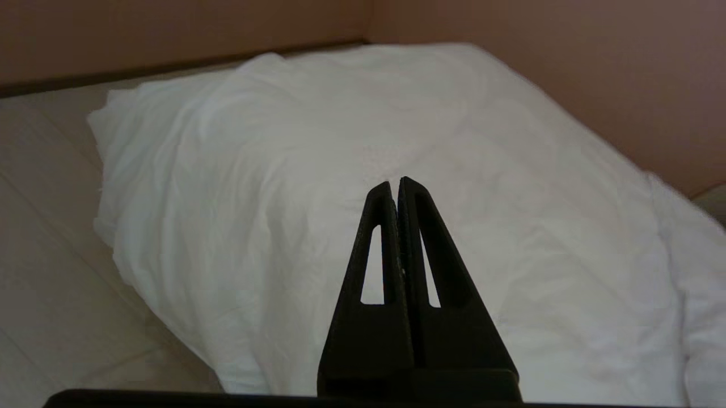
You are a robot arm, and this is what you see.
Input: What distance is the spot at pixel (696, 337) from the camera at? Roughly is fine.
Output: 81 centimeters, roughly.
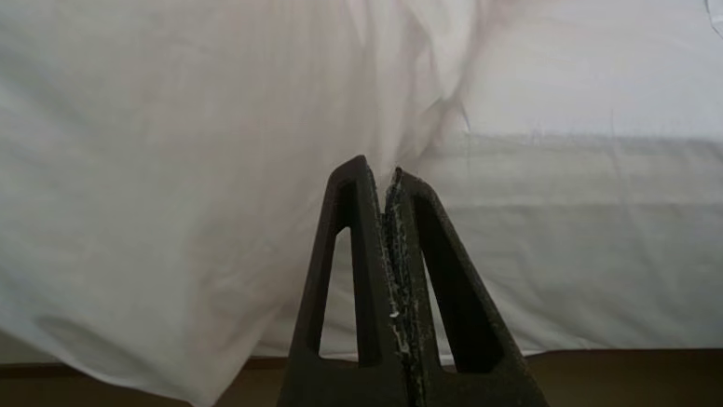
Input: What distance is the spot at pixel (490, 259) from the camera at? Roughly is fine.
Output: 50 centimeters, roughly.
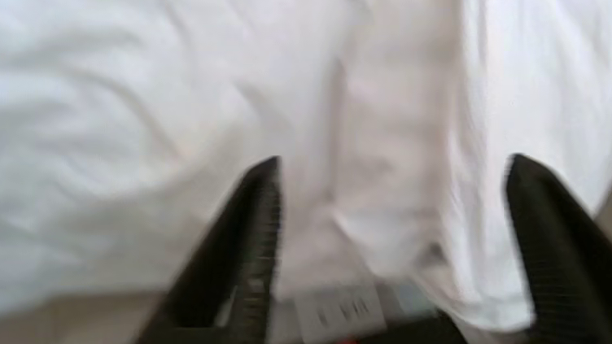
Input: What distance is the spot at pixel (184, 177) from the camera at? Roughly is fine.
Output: 46 centimeters, roughly.
